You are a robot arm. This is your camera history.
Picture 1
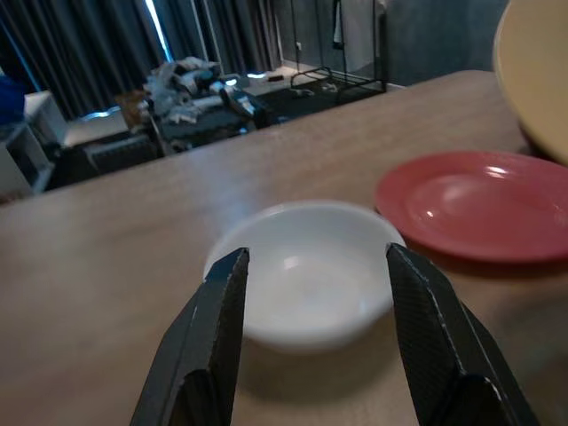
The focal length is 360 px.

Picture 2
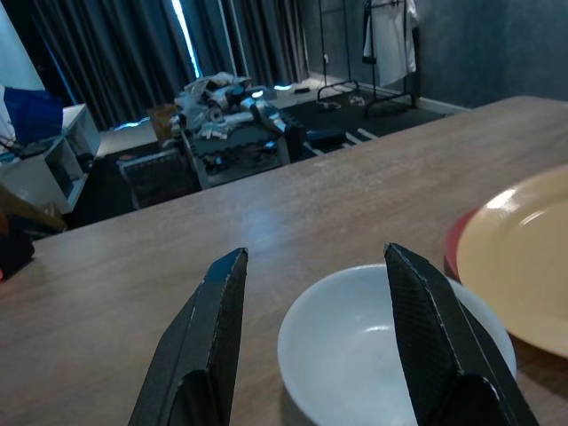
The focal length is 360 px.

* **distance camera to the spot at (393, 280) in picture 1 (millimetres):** 102
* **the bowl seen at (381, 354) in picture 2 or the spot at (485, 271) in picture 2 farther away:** spot at (485, 271) in picture 2
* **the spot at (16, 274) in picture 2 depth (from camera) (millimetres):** 475
